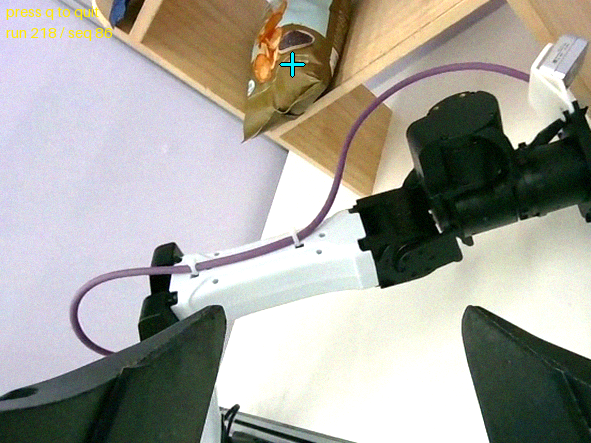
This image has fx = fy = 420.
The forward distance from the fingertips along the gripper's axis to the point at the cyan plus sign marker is 41.0 cm.
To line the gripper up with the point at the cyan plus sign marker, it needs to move 6.1 cm to the left.
